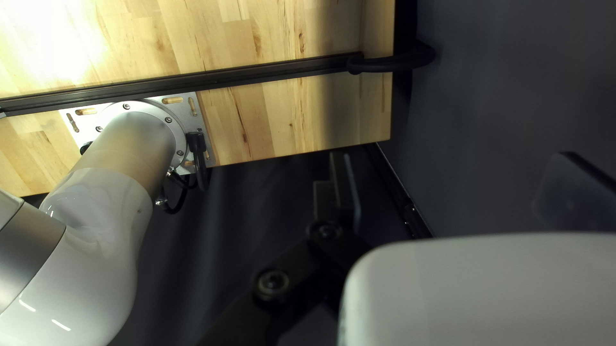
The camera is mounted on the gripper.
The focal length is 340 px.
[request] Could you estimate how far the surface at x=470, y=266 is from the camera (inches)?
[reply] Approximately 2.8 in.
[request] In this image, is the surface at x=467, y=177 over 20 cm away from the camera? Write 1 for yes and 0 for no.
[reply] 1
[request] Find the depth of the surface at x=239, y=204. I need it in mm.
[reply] Approximately 765 mm.
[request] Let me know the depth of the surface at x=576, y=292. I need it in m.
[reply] Approximately 0.065 m.
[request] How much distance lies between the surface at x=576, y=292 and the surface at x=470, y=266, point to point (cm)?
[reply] Approximately 1.9 cm.
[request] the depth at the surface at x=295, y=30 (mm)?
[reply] Approximately 449 mm.
